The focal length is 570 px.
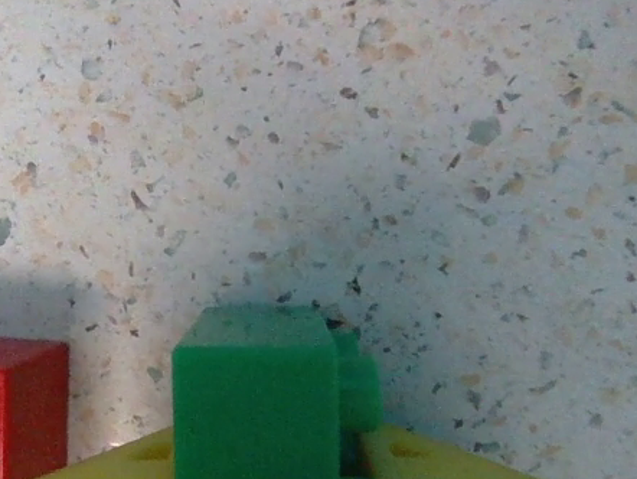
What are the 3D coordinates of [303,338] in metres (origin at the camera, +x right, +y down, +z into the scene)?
(-0.002, 0.012, 0.070)

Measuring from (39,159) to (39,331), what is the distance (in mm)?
31

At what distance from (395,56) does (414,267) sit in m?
0.034

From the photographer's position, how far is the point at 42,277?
0.319 ft

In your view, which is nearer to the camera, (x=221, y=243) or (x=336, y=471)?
(x=336, y=471)

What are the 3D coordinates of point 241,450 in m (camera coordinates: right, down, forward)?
(-0.009, 0.025, 0.065)

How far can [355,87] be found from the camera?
0.093m

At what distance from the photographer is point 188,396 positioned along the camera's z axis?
0.065 metres

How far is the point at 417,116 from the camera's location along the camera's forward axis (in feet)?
0.304

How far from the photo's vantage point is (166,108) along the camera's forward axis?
9.5cm

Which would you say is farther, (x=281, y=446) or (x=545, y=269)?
(x=545, y=269)

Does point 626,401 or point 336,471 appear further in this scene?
point 626,401

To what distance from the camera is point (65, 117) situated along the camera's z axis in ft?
0.315

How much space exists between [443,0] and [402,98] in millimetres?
17

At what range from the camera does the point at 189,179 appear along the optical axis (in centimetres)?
9.5

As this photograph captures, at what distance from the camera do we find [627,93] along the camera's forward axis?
3.58 inches

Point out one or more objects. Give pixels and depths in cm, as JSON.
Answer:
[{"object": "small green lego", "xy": [261, 456], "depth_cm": 6.5}]

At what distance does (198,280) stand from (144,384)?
2.1cm
